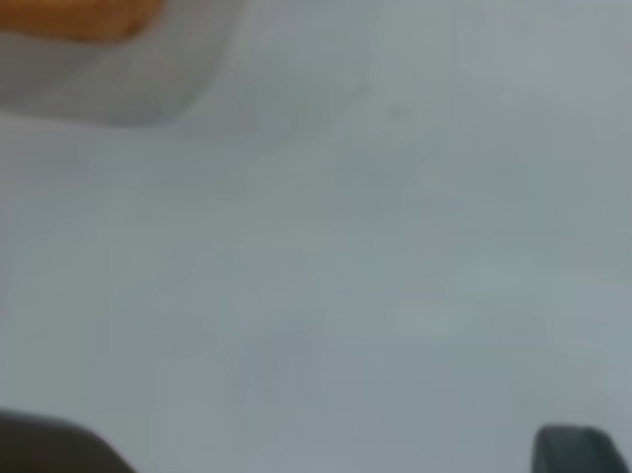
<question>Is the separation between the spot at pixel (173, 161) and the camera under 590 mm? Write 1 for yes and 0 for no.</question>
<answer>1</answer>
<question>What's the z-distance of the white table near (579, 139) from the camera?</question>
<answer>Depth: 458 mm.</answer>
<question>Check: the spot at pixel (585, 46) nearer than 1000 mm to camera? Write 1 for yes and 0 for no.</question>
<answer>1</answer>
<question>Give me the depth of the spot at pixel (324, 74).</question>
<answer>Maybe 475 mm.</answer>
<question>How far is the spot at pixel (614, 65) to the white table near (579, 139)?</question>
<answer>Roughly 37 mm.</answer>
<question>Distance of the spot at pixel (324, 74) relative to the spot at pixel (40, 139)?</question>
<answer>119 mm</answer>
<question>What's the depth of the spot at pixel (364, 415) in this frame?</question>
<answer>Around 425 mm.</answer>
